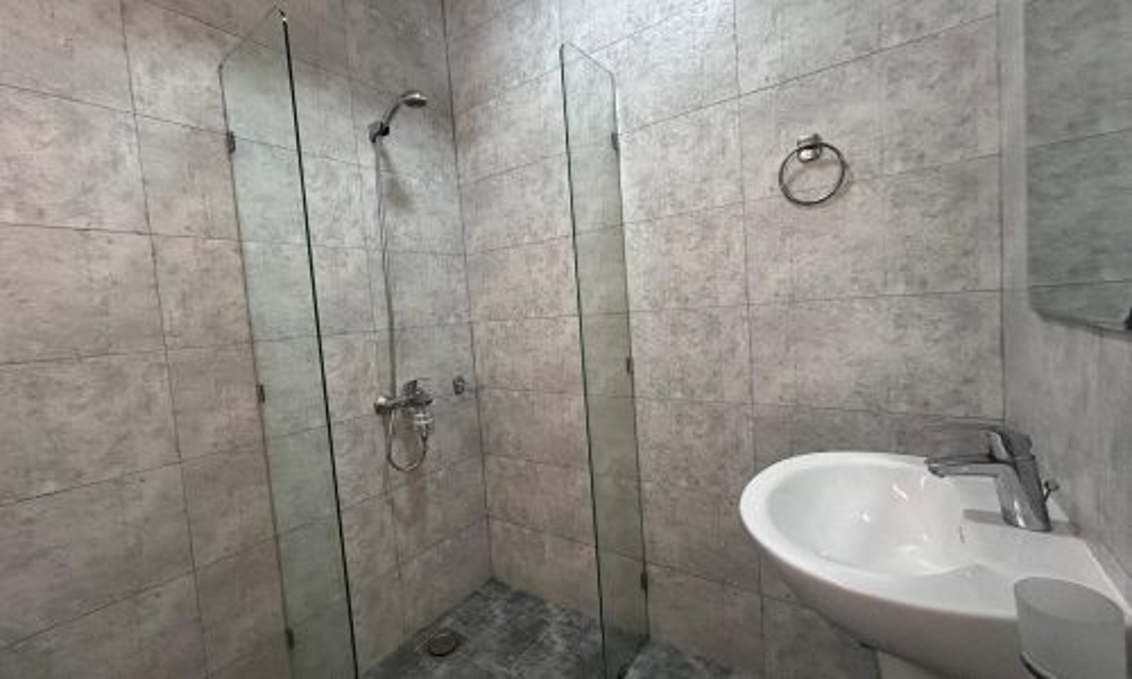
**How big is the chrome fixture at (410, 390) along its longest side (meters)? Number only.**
1.02

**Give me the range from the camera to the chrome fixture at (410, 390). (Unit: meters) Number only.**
1.58

